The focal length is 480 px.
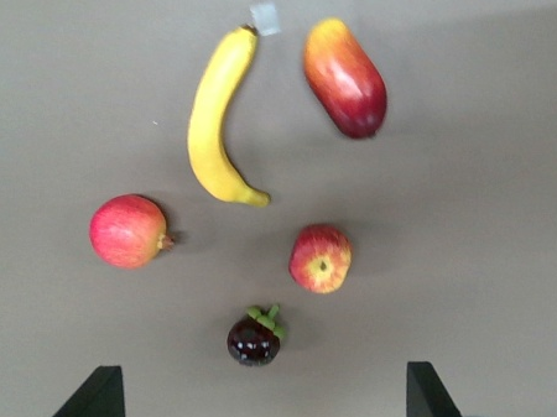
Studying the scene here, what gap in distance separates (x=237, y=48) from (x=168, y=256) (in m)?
0.255

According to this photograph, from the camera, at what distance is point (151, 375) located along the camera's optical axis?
63.0 centimetres

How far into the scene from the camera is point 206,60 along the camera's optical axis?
0.502m

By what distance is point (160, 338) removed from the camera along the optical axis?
0.612m

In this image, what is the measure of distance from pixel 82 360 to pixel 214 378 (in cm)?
17.1

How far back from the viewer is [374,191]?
0.537 m

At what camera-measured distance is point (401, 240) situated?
0.554 meters

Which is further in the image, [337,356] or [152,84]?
[337,356]

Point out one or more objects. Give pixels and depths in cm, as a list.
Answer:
- apple (319, 257): 49.9 cm
- banana (219, 120): 49.2 cm

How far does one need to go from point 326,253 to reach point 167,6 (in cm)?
30.0

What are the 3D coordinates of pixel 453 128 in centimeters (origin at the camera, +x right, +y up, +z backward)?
(19.0, 8.7, -51.0)

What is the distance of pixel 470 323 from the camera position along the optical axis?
22.96 inches

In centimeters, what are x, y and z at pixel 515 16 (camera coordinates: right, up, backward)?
(24.2, 19.6, -47.1)

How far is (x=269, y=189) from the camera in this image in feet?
1.783

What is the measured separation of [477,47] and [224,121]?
0.908 feet

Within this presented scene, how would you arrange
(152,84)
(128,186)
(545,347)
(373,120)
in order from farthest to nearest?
(545,347)
(128,186)
(152,84)
(373,120)

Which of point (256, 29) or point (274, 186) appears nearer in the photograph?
point (256, 29)

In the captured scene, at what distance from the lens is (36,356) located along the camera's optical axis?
629 mm
